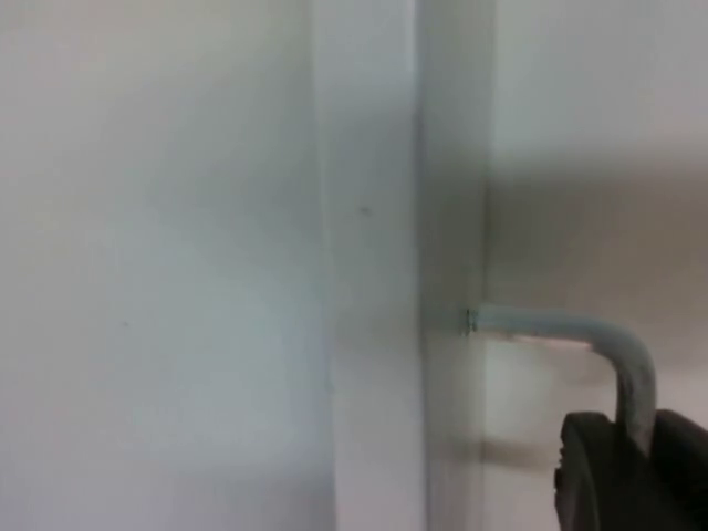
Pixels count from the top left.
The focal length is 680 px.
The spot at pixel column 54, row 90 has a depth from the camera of one hundred seventy-seven millimetres.
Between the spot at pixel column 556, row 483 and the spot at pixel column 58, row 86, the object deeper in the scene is the spot at pixel column 58, row 86.
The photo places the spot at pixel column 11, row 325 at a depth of two hundred six millimetres.
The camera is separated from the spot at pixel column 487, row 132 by one hundred thirty-one millimetres.
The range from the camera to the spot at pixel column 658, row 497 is one hundred four millimetres.
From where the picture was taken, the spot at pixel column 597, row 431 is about one hundred twenty millimetres away.
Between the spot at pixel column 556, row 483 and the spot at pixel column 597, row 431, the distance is twelve millimetres.
